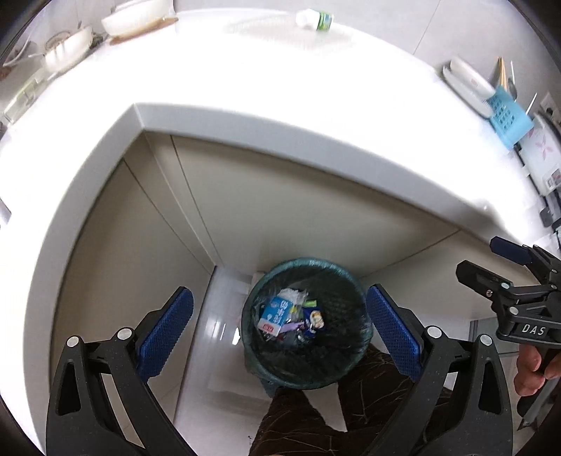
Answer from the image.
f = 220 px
> Distance between the point at 250,120 and the point at 329,363 please
a: 0.98 metres
b: 0.50 metres
c: 0.26 metres
b
> Let me check the distance from the point at 203,61 to the point at 377,78.
a: 0.13 metres
b: 0.37 metres
c: 0.22 metres
d: 0.61 metres
c
> Quick one: the point at 377,78 or the point at 188,268, which is farther out from the camera?
a: the point at 188,268
b: the point at 377,78
a
> Tell me if the point at 283,312 is nearer to the camera than 1 metre.
a: Yes
b: No
a
> Tell which is farther away: the point at 322,168 or the point at 329,363.
a: the point at 329,363
b: the point at 322,168
a
> Quick one: depth of the point at 203,61?
a: 0.31 metres
b: 0.55 metres
c: 0.18 metres
c
> Find the distance between the point at 250,120 and the camera.
a: 0.37 metres
b: 0.15 metres
c: 0.24 metres
b
